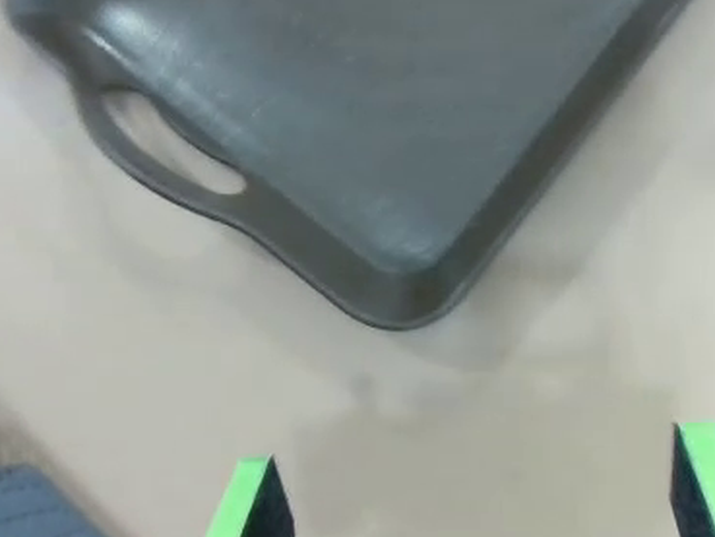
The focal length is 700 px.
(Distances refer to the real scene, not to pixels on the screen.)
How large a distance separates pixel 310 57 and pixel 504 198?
10.9 cm

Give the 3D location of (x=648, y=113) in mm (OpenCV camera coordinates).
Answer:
(124, -67, 280)

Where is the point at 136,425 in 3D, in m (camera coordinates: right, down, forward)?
(-0.104, 0.073, 0.314)

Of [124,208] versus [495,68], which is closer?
[495,68]

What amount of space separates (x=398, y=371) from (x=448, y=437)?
3.5 cm

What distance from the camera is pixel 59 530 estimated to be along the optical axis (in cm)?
28.7

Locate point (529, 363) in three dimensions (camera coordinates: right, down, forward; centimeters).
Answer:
(7.1, 3.9, 28.3)

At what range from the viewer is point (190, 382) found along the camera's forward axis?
0.310 metres

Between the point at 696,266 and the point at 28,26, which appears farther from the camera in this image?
the point at 28,26

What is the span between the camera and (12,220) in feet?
1.100

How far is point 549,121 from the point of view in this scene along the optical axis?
0.927 ft

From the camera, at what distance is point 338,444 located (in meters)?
0.295

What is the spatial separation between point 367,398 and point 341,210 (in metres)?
0.080

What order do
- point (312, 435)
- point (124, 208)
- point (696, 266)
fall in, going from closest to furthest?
point (696, 266)
point (312, 435)
point (124, 208)

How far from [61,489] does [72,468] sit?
0.047 ft

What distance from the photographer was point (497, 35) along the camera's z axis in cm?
29.0

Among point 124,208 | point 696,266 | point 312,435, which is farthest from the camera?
point 124,208

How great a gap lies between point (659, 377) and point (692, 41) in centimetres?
14.9

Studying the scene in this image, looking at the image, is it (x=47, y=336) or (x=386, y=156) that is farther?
(x=47, y=336)

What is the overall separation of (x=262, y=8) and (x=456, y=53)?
94 mm

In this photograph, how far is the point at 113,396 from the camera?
12.48 inches

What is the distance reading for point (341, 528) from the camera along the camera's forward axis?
0.960 feet

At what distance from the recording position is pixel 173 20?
0.321m
